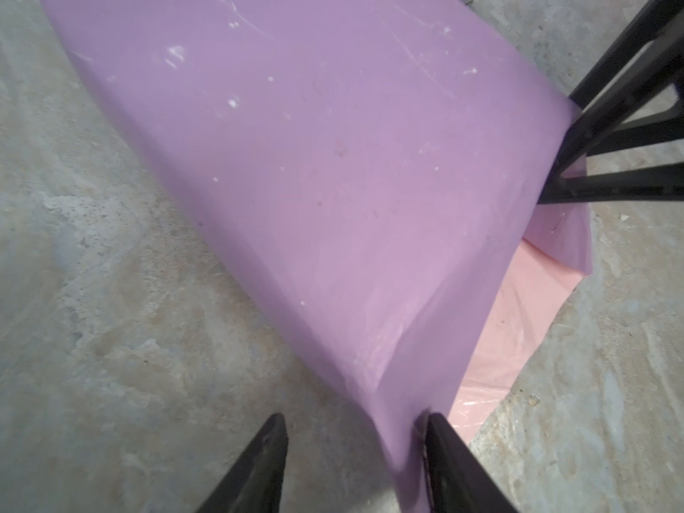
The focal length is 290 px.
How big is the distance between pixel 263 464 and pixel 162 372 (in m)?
0.084

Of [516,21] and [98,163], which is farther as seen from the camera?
[516,21]

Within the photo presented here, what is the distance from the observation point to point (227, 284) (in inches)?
5.84

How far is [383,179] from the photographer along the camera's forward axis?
0.093m

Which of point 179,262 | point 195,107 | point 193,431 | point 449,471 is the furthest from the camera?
point 179,262

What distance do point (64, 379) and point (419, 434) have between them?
0.145m

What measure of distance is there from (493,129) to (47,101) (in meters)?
0.237

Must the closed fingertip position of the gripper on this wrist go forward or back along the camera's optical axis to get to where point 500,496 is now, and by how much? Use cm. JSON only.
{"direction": "back", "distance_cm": 3.4}

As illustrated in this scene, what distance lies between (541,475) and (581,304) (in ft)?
0.316

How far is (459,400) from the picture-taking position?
14.0 centimetres

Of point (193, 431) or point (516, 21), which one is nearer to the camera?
point (193, 431)

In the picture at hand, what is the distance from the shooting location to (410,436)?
88 mm

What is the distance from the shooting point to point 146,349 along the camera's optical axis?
0.134 metres

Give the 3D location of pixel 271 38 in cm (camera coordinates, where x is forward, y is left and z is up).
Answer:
(10.2, 2.4, 7.0)

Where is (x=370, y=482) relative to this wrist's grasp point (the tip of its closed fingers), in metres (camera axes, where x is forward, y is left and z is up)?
(0.030, -0.008, -0.039)

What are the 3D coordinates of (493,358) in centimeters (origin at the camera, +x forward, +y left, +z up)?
(14.9, -8.2, -5.2)

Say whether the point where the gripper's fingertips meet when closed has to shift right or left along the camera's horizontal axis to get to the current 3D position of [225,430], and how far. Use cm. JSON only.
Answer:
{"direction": "left", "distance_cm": 5.5}

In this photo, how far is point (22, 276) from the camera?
139mm

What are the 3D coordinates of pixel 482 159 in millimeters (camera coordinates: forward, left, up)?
(102, -51, 33)

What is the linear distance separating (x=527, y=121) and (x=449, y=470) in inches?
4.64

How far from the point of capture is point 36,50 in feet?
0.616

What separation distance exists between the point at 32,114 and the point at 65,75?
31 millimetres

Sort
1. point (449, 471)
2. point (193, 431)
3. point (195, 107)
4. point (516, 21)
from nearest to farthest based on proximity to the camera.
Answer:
1. point (449, 471)
2. point (195, 107)
3. point (193, 431)
4. point (516, 21)

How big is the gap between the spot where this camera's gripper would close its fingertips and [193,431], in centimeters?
7.6

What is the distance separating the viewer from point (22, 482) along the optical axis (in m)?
0.113

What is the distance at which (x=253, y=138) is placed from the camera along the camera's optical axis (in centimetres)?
9.1

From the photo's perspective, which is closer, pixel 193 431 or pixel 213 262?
pixel 193 431
